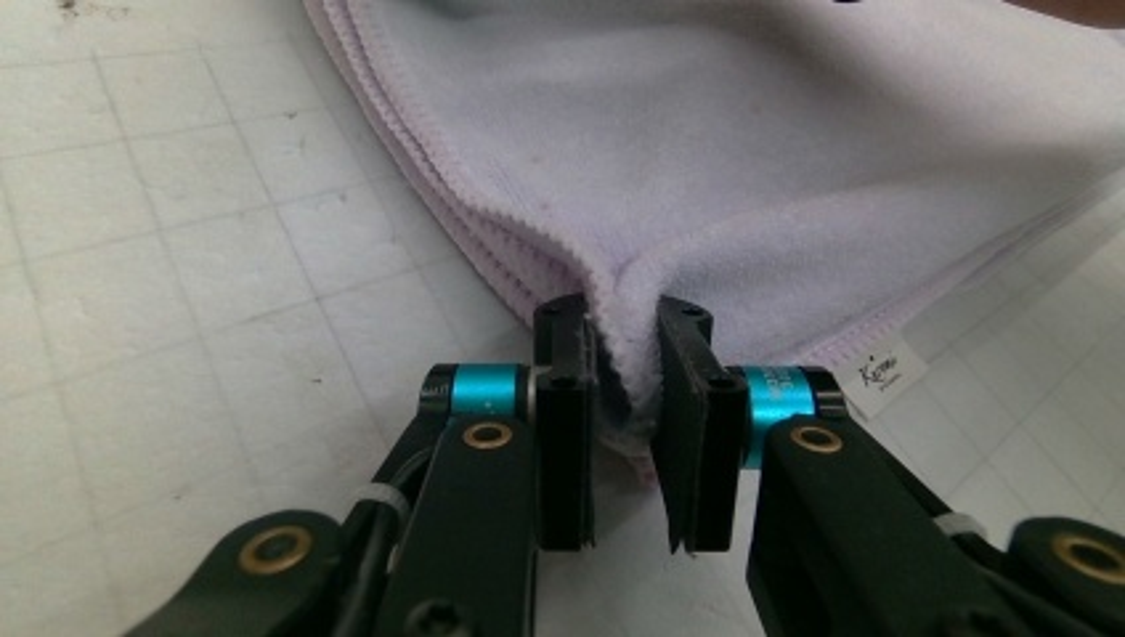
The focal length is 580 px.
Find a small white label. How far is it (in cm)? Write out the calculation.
Position in the image: (876, 378)
Endpoints: (868, 353), (895, 396)
Span in pixels = sqrt((895 - 868)^2 + (396 - 353)^2) = 51 px
True span: about 1.3 cm
Depth = focal length * true span / span in pixels = 580 * 1.3 / 51 = 14.8 cm
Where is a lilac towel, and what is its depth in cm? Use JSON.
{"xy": [776, 160], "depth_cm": 16.3}
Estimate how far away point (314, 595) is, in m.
0.050
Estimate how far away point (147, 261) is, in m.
0.101
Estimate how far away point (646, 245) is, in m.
0.118
